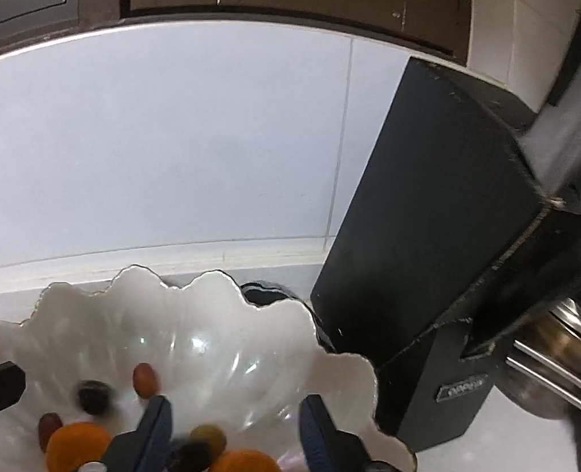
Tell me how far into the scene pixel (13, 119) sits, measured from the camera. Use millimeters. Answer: Its depth is about 194 millimeters.
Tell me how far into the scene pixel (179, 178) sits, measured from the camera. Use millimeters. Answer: Its depth is about 265 millimeters.
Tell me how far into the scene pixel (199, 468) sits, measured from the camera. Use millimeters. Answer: Its depth is about 162 millimeters.
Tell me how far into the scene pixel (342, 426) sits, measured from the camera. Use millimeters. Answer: Its depth is about 175 millimeters.
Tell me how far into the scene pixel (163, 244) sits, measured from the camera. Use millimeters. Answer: Its depth is about 289 millimeters.
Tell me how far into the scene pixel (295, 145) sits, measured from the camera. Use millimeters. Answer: Its depth is about 280 millimeters.
